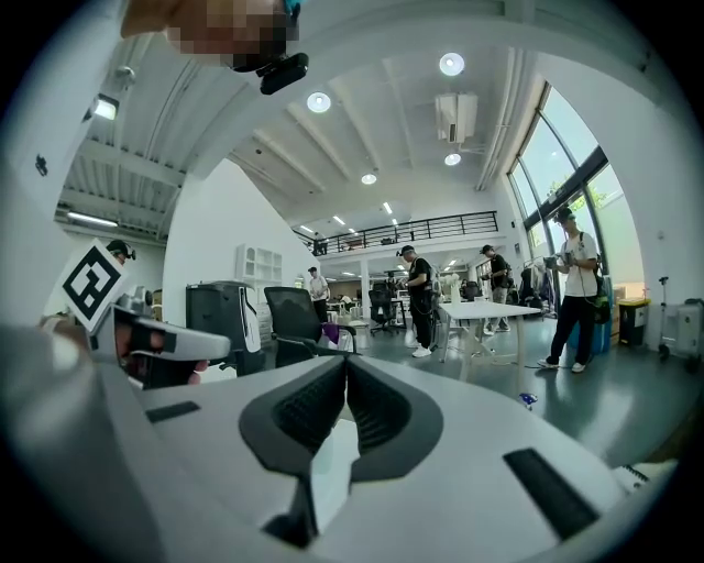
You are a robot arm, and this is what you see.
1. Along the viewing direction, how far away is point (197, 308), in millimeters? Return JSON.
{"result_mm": 1318}
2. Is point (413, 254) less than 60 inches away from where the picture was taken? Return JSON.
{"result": false}
